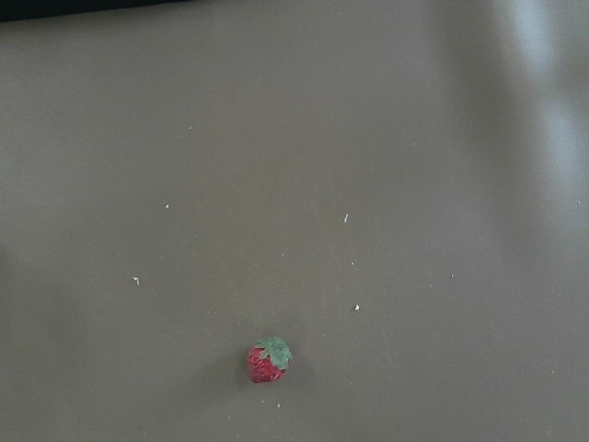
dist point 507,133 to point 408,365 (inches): 8.1
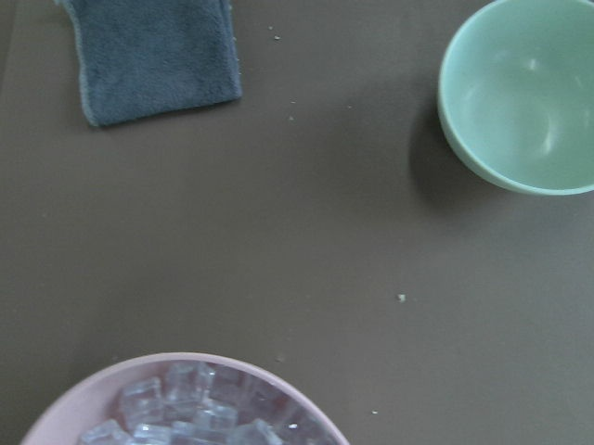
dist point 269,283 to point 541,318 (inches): 7.7
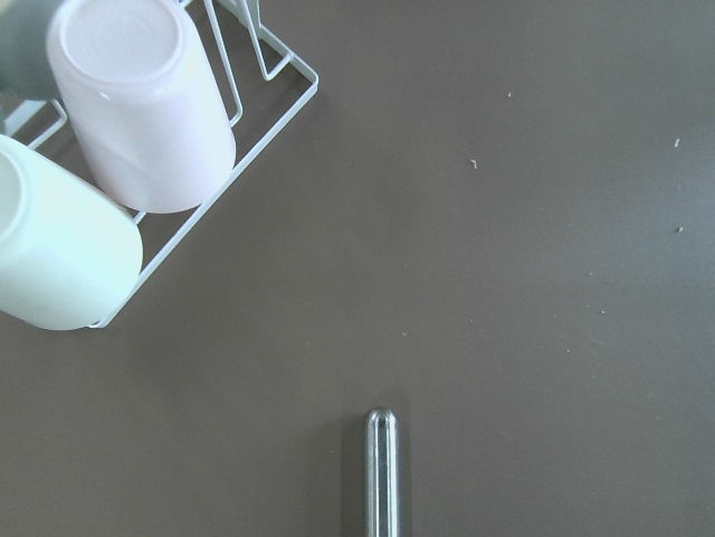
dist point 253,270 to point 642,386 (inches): 11.9
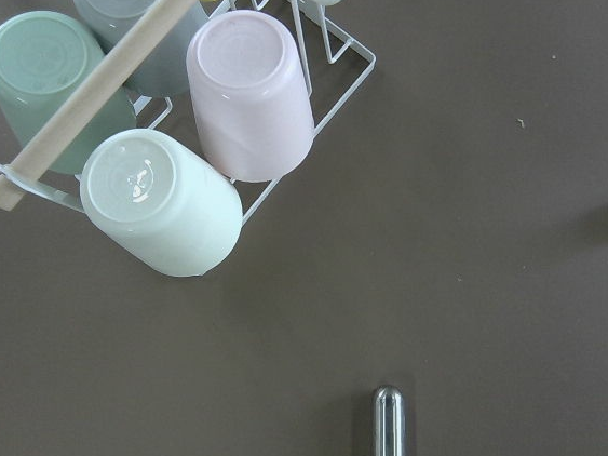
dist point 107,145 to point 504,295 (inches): 12.0
